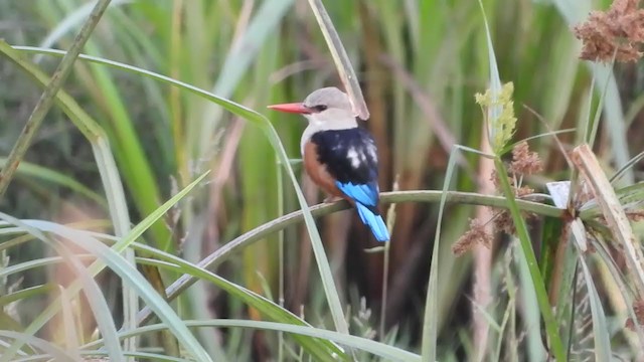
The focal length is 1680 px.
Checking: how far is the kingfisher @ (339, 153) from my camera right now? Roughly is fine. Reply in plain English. I'd estimate 1.6 m.
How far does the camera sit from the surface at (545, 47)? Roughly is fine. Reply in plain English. Around 1.8 m.
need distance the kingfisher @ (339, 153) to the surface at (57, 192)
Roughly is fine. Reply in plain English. About 0.4 m apart.
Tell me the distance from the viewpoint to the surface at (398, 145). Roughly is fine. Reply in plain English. The camera is 1.8 m from the surface at (398, 145).
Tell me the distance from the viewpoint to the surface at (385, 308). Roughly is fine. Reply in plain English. About 1.8 m from the camera.
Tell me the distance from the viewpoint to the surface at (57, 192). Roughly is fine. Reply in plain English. Estimated at 1.8 m.
